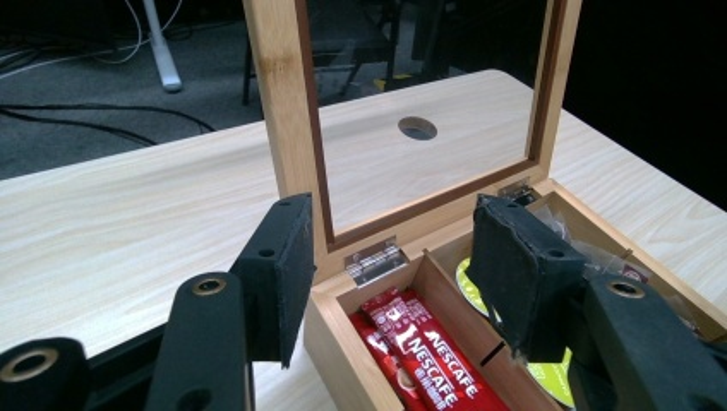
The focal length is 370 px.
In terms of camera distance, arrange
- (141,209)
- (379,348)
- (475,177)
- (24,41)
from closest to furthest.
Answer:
(379,348) → (475,177) → (141,209) → (24,41)

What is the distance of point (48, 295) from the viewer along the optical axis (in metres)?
0.260

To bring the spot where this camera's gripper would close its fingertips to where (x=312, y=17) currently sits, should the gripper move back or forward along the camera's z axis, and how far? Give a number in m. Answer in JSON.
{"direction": "forward", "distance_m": 0.045}

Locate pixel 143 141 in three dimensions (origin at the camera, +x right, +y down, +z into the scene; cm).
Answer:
(-77.6, -22.7, 130.3)

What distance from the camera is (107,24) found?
4.605 ft

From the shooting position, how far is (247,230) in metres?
0.324

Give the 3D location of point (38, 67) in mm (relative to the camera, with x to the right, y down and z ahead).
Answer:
(-1329, -565, 1511)

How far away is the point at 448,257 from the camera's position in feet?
0.845

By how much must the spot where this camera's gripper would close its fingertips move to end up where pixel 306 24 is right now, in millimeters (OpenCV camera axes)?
(-33, -83, 40)

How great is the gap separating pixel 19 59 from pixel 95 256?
73.16 inches

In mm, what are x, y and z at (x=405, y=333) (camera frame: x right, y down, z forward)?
(25, 76, 221)

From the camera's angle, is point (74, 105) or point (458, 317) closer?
point (458, 317)

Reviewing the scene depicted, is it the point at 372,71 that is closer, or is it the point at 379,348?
the point at 372,71

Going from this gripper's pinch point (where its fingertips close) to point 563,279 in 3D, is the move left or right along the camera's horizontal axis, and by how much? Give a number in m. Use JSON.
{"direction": "right", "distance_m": 0.031}

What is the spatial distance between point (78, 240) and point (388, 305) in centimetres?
25.1

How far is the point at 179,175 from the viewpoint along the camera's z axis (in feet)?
1.171

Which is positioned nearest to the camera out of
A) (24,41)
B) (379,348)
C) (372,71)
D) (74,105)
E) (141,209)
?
(372,71)

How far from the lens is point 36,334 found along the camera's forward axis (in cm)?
24.2

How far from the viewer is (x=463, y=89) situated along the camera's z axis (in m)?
0.238

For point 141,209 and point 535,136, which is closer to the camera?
point 535,136

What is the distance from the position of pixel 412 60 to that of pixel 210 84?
162.8 cm

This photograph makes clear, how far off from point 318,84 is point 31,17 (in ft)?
6.103

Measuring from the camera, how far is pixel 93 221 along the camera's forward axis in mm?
307

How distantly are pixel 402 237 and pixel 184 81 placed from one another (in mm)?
1668

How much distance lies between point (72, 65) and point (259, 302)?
200.6 centimetres

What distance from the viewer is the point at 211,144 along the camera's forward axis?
1.289 feet

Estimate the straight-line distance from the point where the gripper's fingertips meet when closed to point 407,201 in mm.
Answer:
127
